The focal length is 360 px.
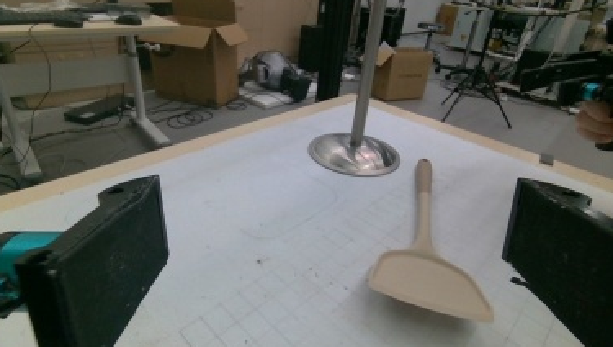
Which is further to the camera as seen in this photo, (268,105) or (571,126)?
(571,126)

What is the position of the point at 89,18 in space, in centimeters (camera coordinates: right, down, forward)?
(-89.2, -63.5, 142.4)

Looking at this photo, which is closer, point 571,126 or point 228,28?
point 228,28

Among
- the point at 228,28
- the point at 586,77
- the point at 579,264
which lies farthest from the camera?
the point at 228,28

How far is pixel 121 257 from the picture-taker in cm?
6.7

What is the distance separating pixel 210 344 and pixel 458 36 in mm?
4386

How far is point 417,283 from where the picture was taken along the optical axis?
12.57 inches

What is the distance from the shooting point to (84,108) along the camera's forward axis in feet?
7.107

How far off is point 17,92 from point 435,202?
1.906 metres

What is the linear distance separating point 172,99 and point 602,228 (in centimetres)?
270.0

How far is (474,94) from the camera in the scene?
3.197m

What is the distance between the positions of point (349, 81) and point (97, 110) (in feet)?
6.398

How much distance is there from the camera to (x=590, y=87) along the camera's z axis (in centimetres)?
36.7

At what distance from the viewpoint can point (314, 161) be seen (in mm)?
552

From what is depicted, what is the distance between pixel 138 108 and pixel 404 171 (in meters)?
1.837

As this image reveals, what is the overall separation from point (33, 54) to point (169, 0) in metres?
0.981

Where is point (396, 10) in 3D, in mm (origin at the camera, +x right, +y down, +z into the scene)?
(940, -1706, 3715)

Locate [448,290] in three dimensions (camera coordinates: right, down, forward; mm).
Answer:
(125, 103, 314)

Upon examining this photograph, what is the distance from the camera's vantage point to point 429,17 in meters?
4.300

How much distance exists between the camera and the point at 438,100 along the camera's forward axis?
2.999 meters

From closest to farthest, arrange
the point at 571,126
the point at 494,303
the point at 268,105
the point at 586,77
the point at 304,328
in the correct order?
1. the point at 304,328
2. the point at 494,303
3. the point at 586,77
4. the point at 268,105
5. the point at 571,126

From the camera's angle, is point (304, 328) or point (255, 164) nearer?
point (304, 328)

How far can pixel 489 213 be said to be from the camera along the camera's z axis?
18.49 inches
